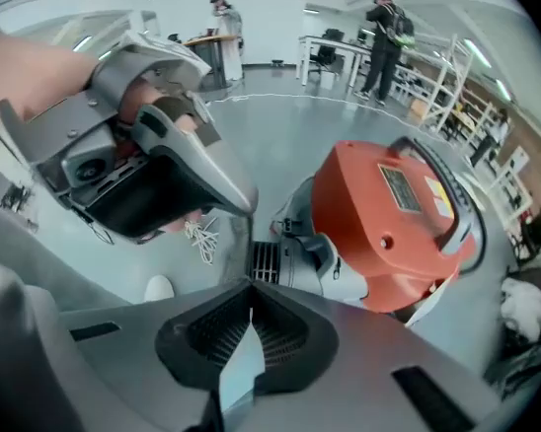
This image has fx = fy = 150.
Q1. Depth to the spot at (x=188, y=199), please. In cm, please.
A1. 12 cm, roughly.

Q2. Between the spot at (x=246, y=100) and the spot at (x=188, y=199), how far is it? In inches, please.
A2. Around 73 in, point to point.

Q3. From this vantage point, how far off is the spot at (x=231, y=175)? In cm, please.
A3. Depth: 11 cm.

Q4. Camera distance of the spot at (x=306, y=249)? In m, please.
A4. It's roughly 0.14 m from the lens.

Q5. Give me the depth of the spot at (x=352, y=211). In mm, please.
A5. 116 mm from the camera.

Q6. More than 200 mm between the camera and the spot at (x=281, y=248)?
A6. No

